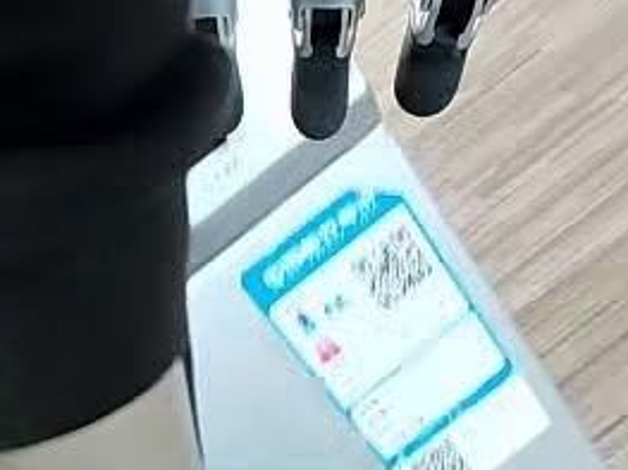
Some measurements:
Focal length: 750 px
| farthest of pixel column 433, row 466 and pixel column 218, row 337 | pixel column 433, row 466 |
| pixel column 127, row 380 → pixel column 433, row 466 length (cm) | 26 |
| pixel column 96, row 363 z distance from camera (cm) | 7 |
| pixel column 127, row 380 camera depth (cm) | 7 |
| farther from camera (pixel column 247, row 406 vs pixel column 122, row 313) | pixel column 247, row 406 |
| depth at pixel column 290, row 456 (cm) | 29 |
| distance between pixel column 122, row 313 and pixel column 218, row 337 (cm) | 20 |
